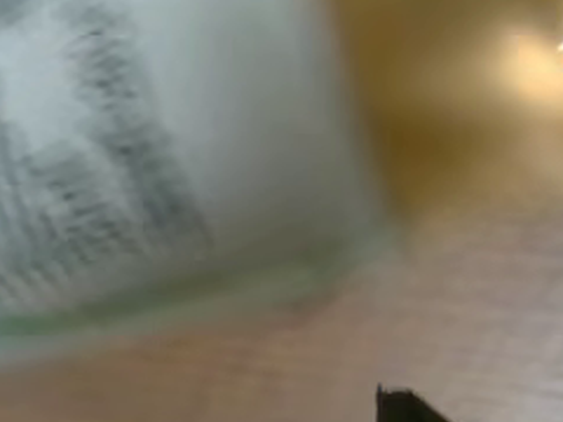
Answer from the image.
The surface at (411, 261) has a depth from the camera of 11.7 cm.
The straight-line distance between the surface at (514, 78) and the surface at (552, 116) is 0.7 cm.
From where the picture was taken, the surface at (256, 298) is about 12.0 cm away.
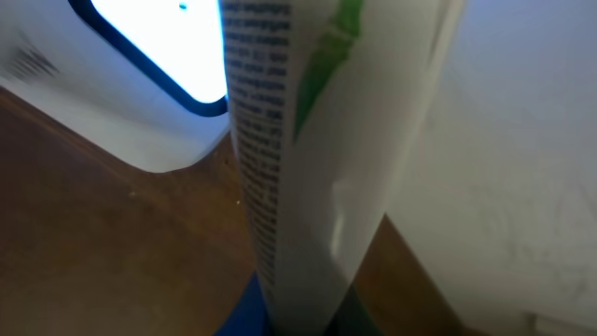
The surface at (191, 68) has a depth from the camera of 12.3 cm.
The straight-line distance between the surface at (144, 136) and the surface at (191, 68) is 3.5 cm.
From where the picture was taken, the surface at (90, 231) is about 15.7 cm away.
